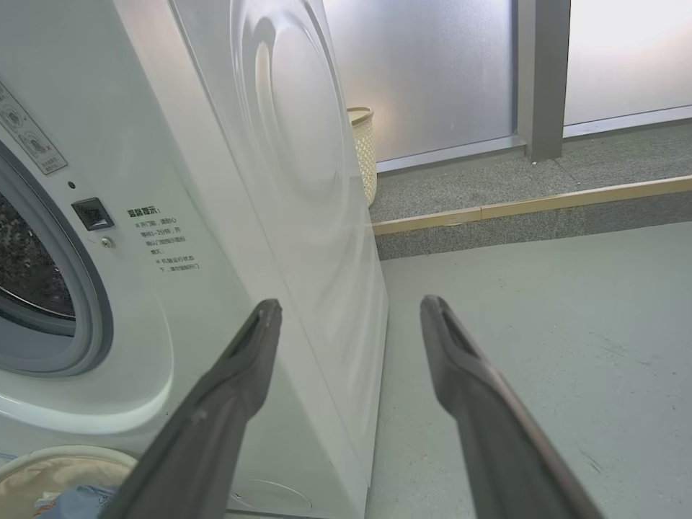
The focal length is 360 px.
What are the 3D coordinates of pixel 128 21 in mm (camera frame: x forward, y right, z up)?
(160, -101, 111)

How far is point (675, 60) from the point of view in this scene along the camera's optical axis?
0.878 meters

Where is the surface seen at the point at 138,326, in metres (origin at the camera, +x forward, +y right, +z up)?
(0.303, -0.178, -0.058)

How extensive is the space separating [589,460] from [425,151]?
36.86 inches

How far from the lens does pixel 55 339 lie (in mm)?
385

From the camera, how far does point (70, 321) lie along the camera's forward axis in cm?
39.7

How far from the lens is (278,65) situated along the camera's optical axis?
1.039 ft

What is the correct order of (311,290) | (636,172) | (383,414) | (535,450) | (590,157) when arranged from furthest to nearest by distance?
(590,157) > (636,172) > (383,414) > (311,290) > (535,450)

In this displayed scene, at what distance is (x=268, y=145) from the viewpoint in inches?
11.23

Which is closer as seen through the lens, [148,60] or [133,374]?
[148,60]

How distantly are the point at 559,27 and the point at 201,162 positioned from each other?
97.6 centimetres

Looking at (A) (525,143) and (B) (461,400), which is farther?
(A) (525,143)

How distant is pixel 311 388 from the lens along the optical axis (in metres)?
0.321

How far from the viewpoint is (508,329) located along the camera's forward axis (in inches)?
26.58

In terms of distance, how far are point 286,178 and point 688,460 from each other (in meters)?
0.597

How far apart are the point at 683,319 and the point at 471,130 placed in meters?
0.743

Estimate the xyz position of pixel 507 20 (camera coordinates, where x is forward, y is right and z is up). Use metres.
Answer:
(0.924, 0.432, 0.643)

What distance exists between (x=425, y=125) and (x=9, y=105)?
106.1cm

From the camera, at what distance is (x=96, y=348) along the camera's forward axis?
1.094ft

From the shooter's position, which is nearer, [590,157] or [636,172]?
[636,172]

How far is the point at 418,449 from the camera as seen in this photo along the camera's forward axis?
20.60 inches

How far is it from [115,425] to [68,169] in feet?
1.013

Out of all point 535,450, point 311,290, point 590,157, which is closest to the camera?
point 535,450
